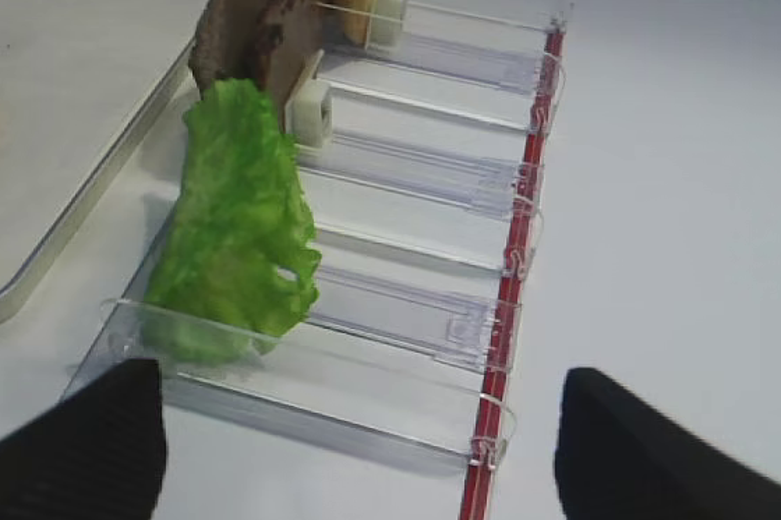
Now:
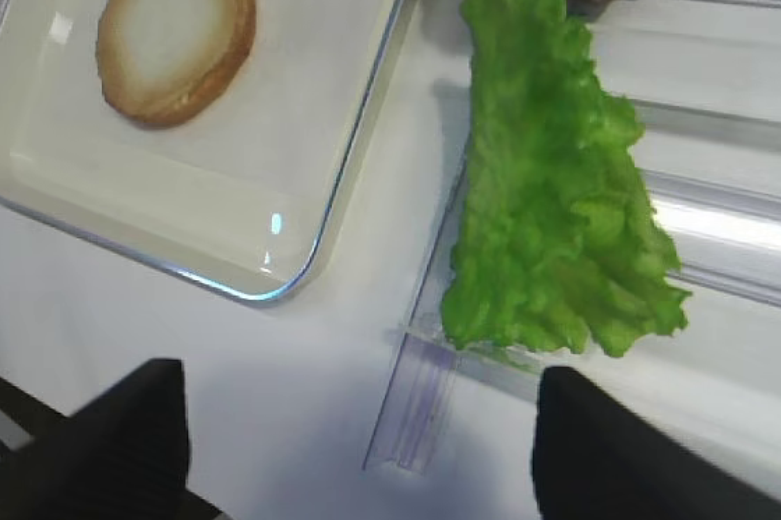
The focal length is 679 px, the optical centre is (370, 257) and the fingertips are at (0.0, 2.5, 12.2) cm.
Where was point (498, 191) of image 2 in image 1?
[201, 203]
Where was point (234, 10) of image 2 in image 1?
out of view
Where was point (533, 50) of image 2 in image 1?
[235, 119]
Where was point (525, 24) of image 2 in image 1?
[230, 109]
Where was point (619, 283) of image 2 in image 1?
[279, 264]
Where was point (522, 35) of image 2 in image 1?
[227, 114]
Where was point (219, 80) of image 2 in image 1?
out of view
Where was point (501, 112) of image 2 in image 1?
[207, 160]
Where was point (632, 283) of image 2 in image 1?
[286, 261]
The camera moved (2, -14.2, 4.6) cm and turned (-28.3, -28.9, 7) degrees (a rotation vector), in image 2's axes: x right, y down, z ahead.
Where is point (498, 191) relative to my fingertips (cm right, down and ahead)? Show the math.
In image 1: (201, 203)
Lens distortion: small
Corrected for the turn = (201, 203) rotated by (28.3, 28.9, -7) degrees = (528, -185)
Parallax in y = -185 - 191 = -376 px
Pixels from centre = -185 - 257 = -442 px
Depth = (focal length * move down - pixels from centre * move ahead) / parallax = (679 * (-14.2) - (-442) * 4.6) / (-376) = (-9641.8 - (-2033.2)) / (-376) = -7608.6 / (-376) = 20.2 cm
Right of the camera = (x - centre x) * depth / focal length = (498 - 370) * 20.2 / 679 = 3.8 cm
Down from the camera = (y - centre y) * depth / focal length = (191 - 257) * 20.2 / 679 = -2.0 cm
From the fingertips = (right, down, depth) - fingertips = (3.8, -2.0, 20.2) - (0.0, 2.5, 12.2) = (3.8, -4.5, 8.0) cm
Between the fingers? no
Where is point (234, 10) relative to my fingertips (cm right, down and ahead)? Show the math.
In image 1: out of view, so can't triangulate
Estimated depth: about 32.6 cm
Right of the camera = (x - centre x) * depth / focal length = (234 - 370) * 32.6 / 679 = -6.5 cm
Down from the camera = (y - centre y) * depth / focal length = (10 - 257) * 32.6 / 679 = -11.9 cm
From the fingertips = (right, down, depth) - fingertips = (-6.5, -11.9, 32.6) - (0.0, 2.5, 12.2) = (-6.5, -14.4, 20.4) cm
Between the fingers? no
